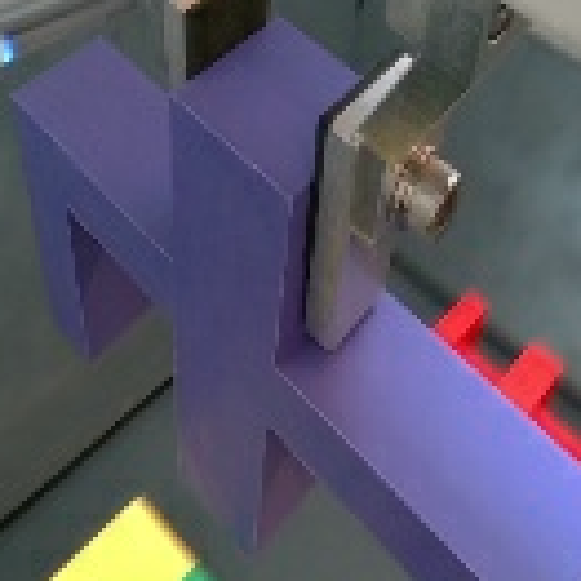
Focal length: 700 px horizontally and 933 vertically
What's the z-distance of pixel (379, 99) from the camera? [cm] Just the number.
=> 11.5
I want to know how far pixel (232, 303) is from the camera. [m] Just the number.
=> 0.139
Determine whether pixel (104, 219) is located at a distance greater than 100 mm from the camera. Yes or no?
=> yes
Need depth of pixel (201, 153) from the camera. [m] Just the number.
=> 0.128
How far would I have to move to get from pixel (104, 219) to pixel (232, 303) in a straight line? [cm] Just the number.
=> 4.6
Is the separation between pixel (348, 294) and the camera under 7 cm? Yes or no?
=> no
